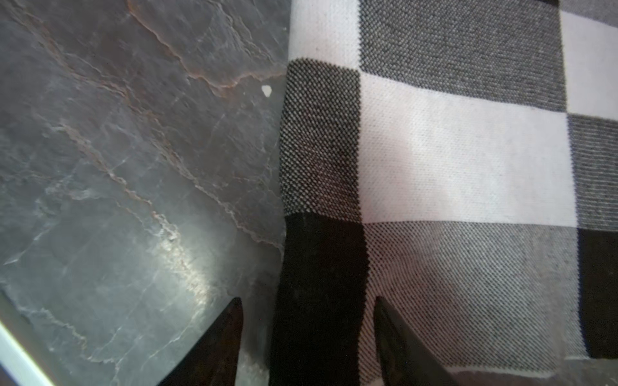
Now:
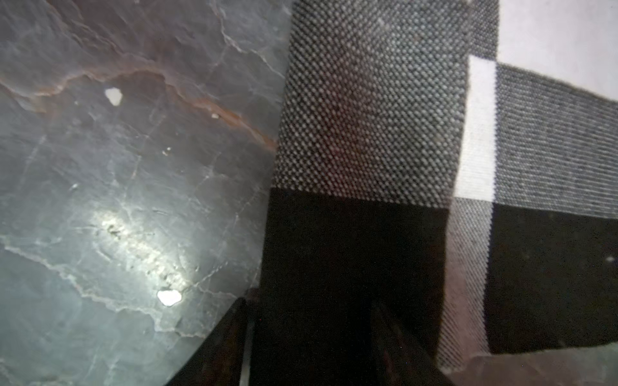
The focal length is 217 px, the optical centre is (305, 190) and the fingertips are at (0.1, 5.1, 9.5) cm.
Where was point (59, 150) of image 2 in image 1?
[232, 124]
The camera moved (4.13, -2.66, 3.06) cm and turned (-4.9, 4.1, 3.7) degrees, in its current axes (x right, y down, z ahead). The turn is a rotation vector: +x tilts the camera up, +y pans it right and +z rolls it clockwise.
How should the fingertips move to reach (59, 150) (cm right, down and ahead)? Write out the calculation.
In image 1: (232, 124)
Lens distortion: small
Without the rotation = (232, 124) rotated by (4.9, -4.1, -3.7) degrees = (207, 107)
Parallax in x = 207 - 59 = 148 px
Pixels from centre = 207 - 305 = -98 px
Depth = (focal length × move right - pixels from centre × move ahead) / parallax = (217 × 4.13 - (-98) × 3.06) / 148 = (896.21 - (-299.88)) / 148 = 1196.09 / 148 = 8.1 cm
Right of the camera = (x - centre x) × depth / focal length = (59 - 305) × 8.1 / 217 = -9.2 cm
Down from the camera = (y - centre y) × depth / focal length = (150 - 190) × 8.1 / 217 = -1.5 cm
From the fingertips = (right, down, depth) - fingertips = (-9.2, -1.5, 8.1) - (0.1, 5.1, 9.5) = (-9.3, -6.6, -1.4) cm
Between the fingers? no
